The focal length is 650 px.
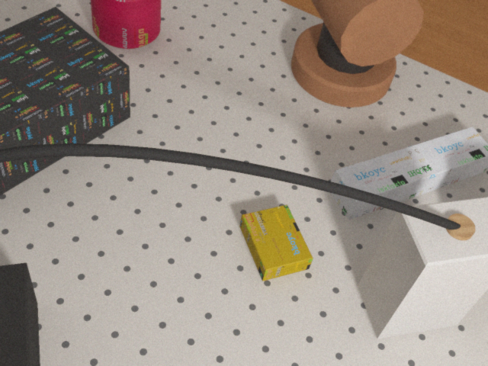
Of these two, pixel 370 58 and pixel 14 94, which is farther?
pixel 370 58

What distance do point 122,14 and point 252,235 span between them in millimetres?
333

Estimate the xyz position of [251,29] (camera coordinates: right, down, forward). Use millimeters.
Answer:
(10, -214, 901)

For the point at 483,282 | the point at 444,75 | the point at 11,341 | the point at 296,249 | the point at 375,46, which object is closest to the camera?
the point at 11,341

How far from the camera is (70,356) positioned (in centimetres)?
58.4

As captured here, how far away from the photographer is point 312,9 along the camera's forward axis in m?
2.213

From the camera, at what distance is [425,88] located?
870mm

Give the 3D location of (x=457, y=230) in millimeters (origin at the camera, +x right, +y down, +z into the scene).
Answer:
(178, 40, 540)

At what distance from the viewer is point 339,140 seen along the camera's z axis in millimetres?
790

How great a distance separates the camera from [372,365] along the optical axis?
0.614 m

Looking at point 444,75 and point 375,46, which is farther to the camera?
point 444,75

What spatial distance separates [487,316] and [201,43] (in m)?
0.492

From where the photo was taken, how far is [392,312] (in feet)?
1.939

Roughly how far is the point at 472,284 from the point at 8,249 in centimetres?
44.2

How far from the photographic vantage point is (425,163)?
0.735 metres

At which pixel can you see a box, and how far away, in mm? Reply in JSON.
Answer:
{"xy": [413, 170], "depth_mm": 726}

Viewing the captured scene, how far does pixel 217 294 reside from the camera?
640 mm

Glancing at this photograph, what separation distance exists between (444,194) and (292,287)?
0.232m
